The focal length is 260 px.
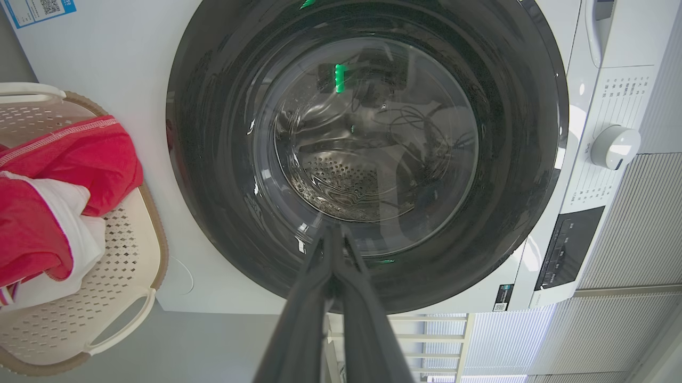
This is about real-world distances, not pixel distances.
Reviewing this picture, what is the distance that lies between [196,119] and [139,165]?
0.413 ft

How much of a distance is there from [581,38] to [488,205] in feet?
0.644

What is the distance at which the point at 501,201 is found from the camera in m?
0.307

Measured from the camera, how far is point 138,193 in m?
0.351

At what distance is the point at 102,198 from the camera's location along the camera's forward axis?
319mm

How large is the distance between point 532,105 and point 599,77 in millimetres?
91

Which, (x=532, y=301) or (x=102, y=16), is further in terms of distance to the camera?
(x=532, y=301)

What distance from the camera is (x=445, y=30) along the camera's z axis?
24.6 cm

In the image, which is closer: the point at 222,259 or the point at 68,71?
the point at 68,71

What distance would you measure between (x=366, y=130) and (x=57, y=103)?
1.106 ft

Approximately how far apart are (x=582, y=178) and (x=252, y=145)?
42.3 cm

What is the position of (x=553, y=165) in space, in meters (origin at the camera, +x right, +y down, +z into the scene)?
(0.232, -0.021, 0.273)

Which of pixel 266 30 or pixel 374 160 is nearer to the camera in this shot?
pixel 266 30

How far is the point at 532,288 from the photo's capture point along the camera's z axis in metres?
0.410

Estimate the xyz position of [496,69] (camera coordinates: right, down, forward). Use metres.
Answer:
(0.157, -0.116, 0.253)

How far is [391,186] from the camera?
35.7 centimetres

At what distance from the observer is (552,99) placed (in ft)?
0.820

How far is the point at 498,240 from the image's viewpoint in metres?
0.324

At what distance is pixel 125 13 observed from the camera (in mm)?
264

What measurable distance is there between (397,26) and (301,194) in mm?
244

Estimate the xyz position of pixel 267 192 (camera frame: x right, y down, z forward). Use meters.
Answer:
(-0.101, 0.011, 0.362)
